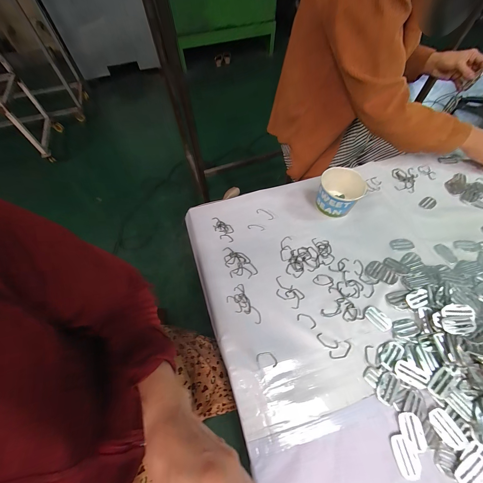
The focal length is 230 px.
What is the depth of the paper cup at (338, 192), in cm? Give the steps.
Edges: (317, 192), (366, 192)
True size ≈ 11.0 cm
Size in the image = 366 - 317 = 49 px
Distance from the camera = focal length * true size / size in the image = 230 * 11.0 / 49 = 51.6 cm
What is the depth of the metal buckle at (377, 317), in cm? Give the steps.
Edges: (366, 307), (390, 329)
True size ≈ 5.8 cm
Size in the image = sqrt((390 - 366)^2 + (329 - 307)^2) = 33 px
Distance from the camera = focal length * true size / size in the image = 230 * 5.8 / 33 = 40.4 cm
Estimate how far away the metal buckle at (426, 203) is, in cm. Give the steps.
Edges: (418, 203), (436, 203)
True size ≈ 4.3 cm
Size in the image = 436 - 418 = 18 px
Distance from the camera = focal length * true size / size in the image = 230 * 4.3 / 18 = 54.9 cm
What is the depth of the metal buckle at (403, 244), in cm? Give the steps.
Edges: (389, 244), (413, 244)
True size ≈ 5.2 cm
Size in the image = 413 - 389 = 24 px
Distance from the camera = focal length * true size / size in the image = 230 * 5.2 / 24 = 49.8 cm
